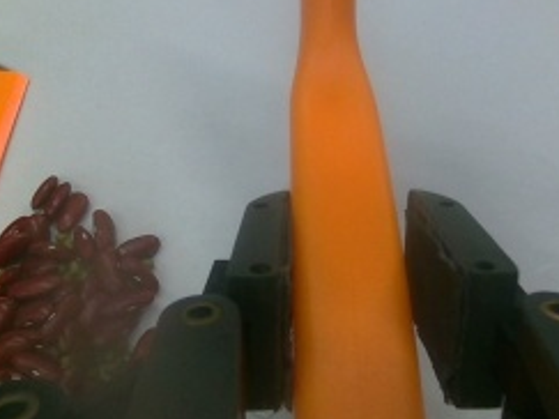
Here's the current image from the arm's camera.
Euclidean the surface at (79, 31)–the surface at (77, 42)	0.8cm
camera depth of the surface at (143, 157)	19.6cm
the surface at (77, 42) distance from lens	23.3cm
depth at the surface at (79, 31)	23.7cm
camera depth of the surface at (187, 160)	19.5cm
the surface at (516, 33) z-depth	23.2cm
